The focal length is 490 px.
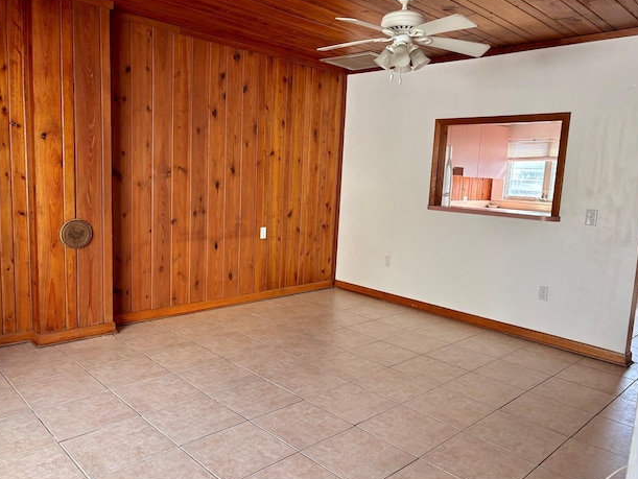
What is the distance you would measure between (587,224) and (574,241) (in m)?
0.15

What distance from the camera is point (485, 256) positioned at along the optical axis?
4262mm

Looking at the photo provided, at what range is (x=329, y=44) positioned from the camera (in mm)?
4216

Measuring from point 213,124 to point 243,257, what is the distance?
1253 millimetres

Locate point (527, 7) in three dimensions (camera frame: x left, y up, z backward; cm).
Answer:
(-132, 146, -309)

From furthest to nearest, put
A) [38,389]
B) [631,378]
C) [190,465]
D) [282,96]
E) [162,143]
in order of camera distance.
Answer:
1. [282,96]
2. [162,143]
3. [631,378]
4. [38,389]
5. [190,465]

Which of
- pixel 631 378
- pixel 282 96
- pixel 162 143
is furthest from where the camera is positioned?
pixel 282 96

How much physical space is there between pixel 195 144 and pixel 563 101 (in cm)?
295

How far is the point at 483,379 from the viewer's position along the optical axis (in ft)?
10.4

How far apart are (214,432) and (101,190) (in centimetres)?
201

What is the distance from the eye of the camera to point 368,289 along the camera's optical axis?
5.20 metres

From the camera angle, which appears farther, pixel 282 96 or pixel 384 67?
pixel 282 96

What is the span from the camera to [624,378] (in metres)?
3.31

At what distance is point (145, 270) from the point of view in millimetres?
3991

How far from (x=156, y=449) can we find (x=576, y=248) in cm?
323

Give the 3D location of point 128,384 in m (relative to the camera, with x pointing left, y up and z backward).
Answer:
(1.10, -0.84, -2.82)

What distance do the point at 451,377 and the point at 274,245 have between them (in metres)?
2.34

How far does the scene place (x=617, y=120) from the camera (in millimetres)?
3499

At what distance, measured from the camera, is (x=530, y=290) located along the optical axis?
400cm

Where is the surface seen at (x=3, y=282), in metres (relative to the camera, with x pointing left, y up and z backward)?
(2.13, -0.29, -3.30)

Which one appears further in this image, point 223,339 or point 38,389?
point 223,339

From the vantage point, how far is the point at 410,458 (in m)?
2.22

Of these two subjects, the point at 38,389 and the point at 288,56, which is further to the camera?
the point at 288,56
